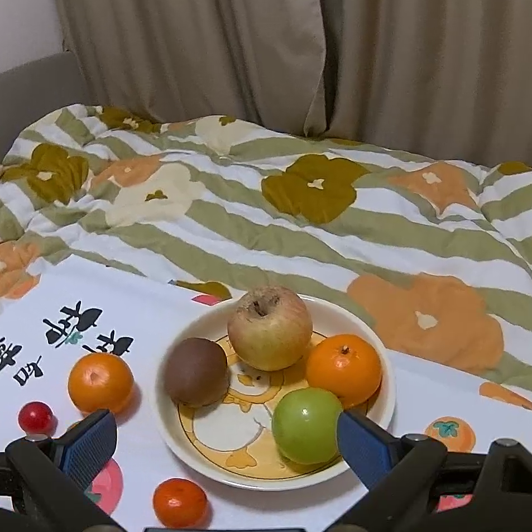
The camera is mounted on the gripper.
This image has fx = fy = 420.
Query: Does the kiwi measure wider than 10 cm across?
Options: No | Yes
Result: No
Query: Find the distance between the green apple at (305, 417) and the camera.
Options: 18.4 cm | 62.6 cm | 27.7 cm | 41.6 cm
Result: 27.7 cm
Query: How far is the kiwi at (196, 372) located from the green apple at (305, 417)?
Options: 5.3 cm | 2.8 cm | 19.2 cm | 10.1 cm
Result: 10.1 cm
